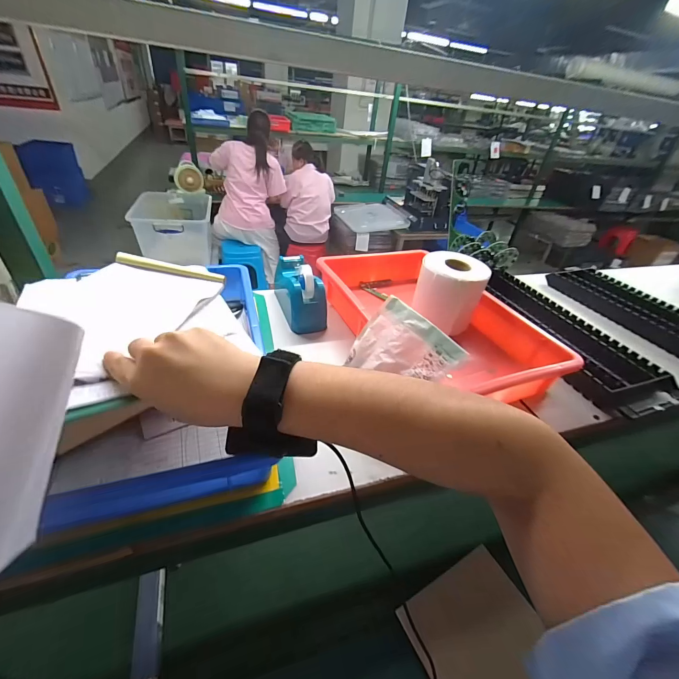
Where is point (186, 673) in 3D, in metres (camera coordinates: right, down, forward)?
(-0.235, 0.513, 0.495)

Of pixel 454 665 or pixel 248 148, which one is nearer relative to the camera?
pixel 454 665

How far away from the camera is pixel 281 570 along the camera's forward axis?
58.8 centimetres

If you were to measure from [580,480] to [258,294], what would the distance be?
528 millimetres

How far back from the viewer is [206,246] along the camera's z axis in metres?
2.22

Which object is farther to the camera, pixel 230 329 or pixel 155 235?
pixel 155 235

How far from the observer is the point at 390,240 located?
8.266 ft

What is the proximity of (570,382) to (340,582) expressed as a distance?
51.4 centimetres

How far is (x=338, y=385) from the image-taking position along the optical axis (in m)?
0.22

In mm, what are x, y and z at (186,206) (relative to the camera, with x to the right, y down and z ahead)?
(-1198, -1040, 2525)

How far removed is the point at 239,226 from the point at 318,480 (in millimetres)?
2456

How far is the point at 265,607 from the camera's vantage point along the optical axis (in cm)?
55.9

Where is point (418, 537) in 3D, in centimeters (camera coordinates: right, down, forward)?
(13.5, 33.6, 54.8)

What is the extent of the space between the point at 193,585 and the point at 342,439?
1.805ft

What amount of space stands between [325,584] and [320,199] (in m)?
2.52

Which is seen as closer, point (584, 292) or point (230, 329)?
point (230, 329)

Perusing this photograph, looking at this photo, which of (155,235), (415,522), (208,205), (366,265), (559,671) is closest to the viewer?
(559,671)

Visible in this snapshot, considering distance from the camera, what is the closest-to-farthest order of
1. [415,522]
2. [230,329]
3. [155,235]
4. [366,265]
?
[230,329]
[415,522]
[366,265]
[155,235]

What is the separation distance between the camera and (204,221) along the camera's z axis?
7.038 feet

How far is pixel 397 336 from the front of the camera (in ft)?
1.25

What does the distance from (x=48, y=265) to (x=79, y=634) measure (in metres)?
0.52

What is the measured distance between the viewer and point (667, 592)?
0.14 m

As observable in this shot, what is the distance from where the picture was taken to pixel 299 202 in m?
2.57
